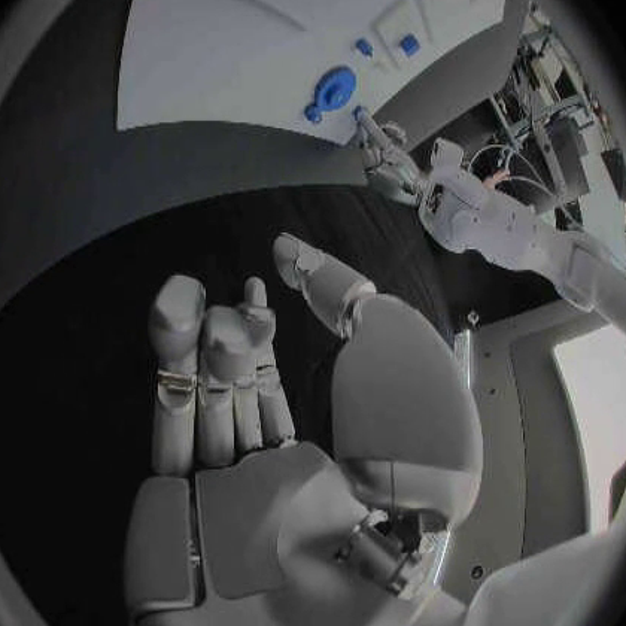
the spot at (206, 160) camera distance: 208mm
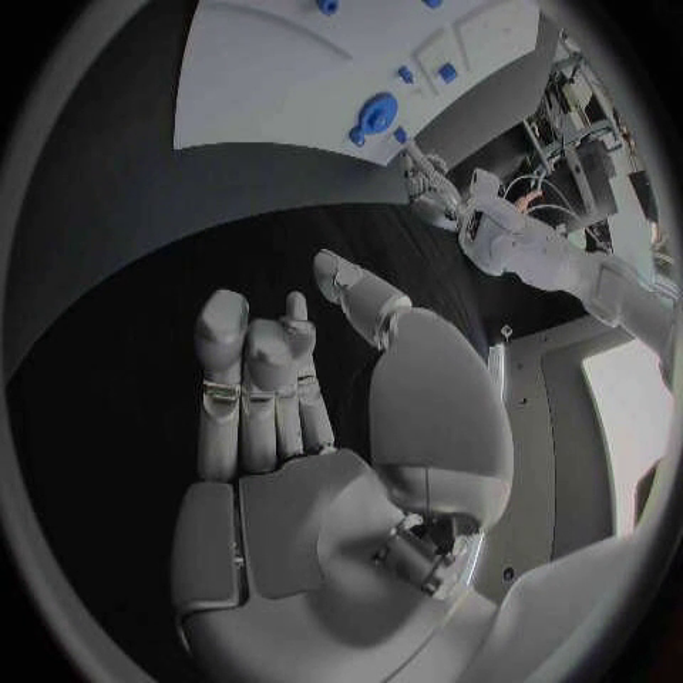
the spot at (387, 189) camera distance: 506mm
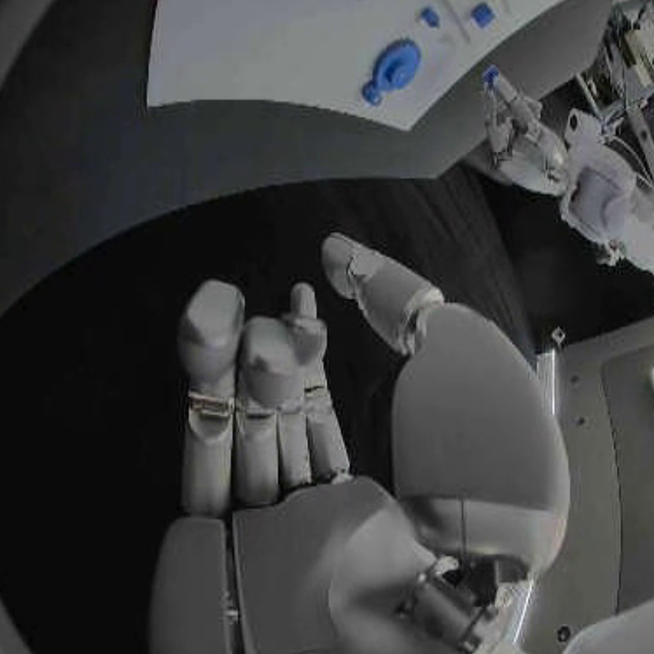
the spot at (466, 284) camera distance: 1717mm
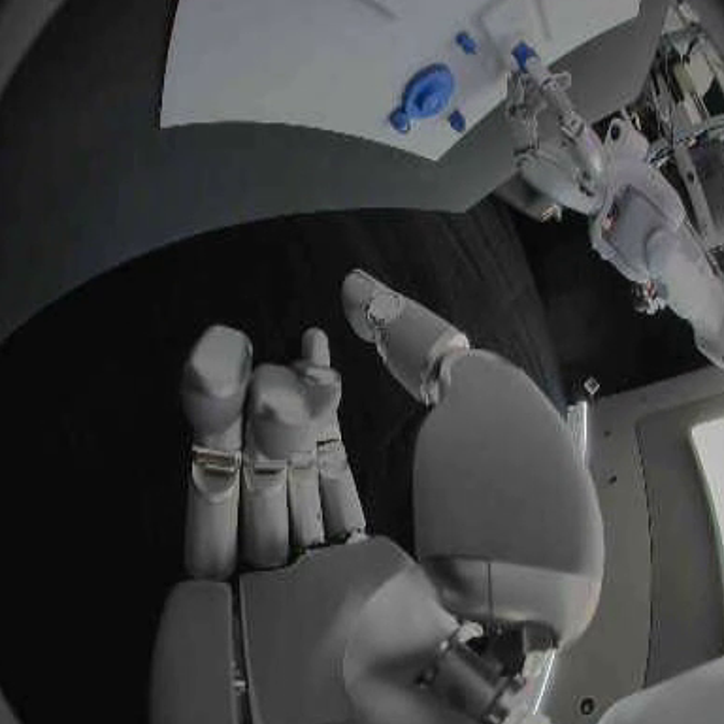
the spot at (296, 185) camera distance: 282mm
